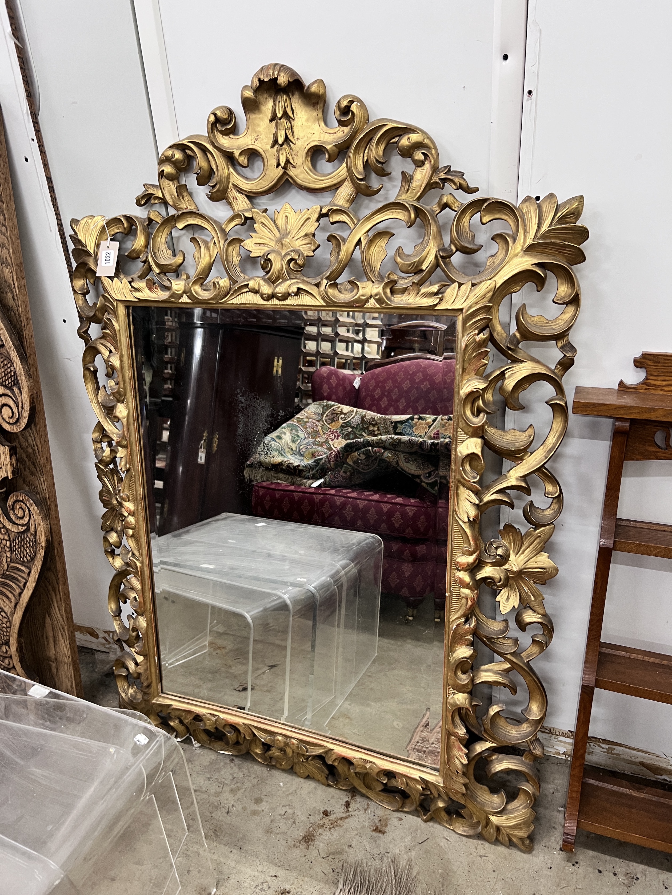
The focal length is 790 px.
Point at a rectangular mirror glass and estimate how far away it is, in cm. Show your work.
Position in the image: (301, 513)
Edges: (265, 309), (340, 738)
Size in pixels = sqrt((340 - 265)^2 + (738 - 309)^2) = 436 px
Actual size ≈ 90.7 cm
Distance = focal length * actual size / size in pixels = 790 * 90.7 / 436 = 164.3 cm
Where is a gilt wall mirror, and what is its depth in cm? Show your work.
Position in the image: (330, 456)
Edges: (271, 64), (389, 805)
Size in pixels = sqrt((389 - 271)^2 + (805 - 64)^2) = 750 px
Actual size ≈ 150.9 cm
Distance = focal length * actual size / size in pixels = 790 * 150.9 / 750 = 158.9 cm
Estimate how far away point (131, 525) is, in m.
1.76
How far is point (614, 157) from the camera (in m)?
1.39
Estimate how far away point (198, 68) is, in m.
1.55
